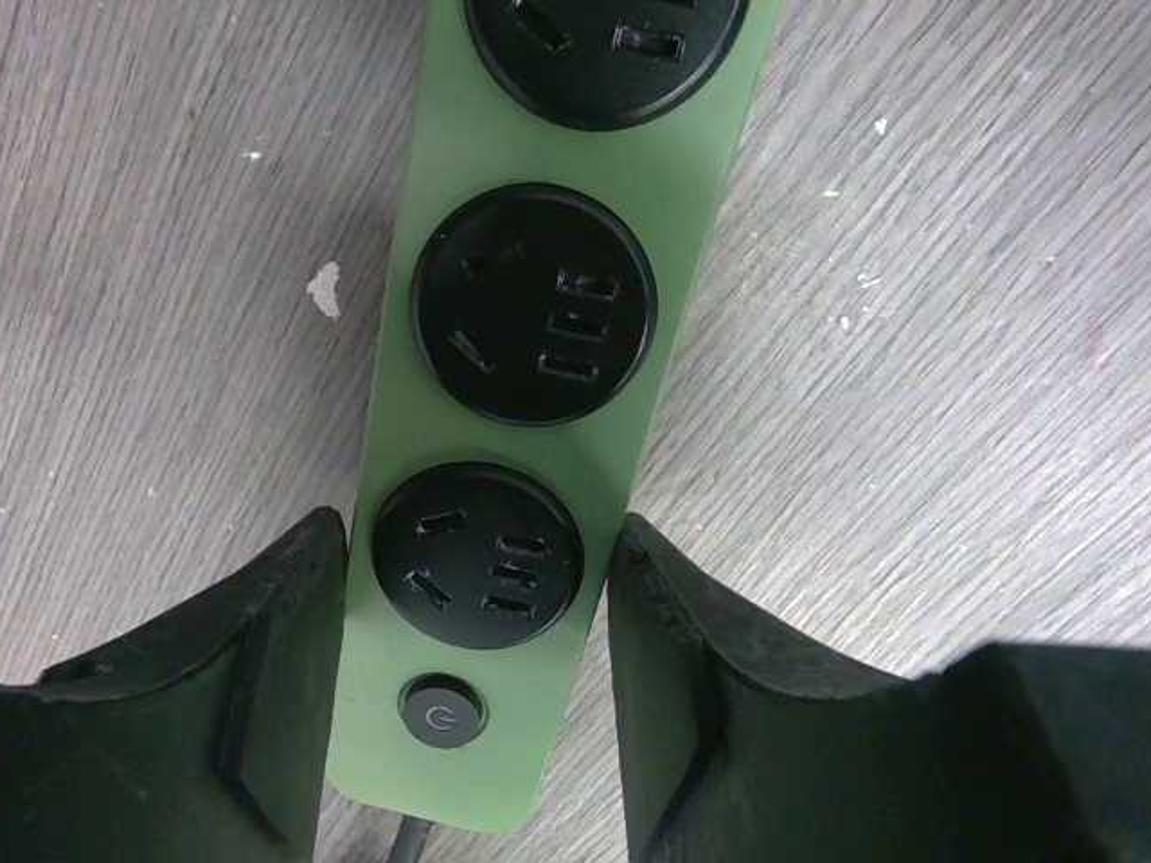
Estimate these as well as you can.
(1) Which of the green power strip or the round power button near (437, 705) sits with a smaller gap to the image's lower border?
Solution: The round power button.
(2) To tow the green power strip farther from the round power button near (437, 705), which way should the robot drag it, left or right?
Solution: Right.
(3) To decrease the gap between the green power strip and the round power button near (437, 705) by moving only the green power strip, do I sweep it left or right in the image?
Solution: Left.
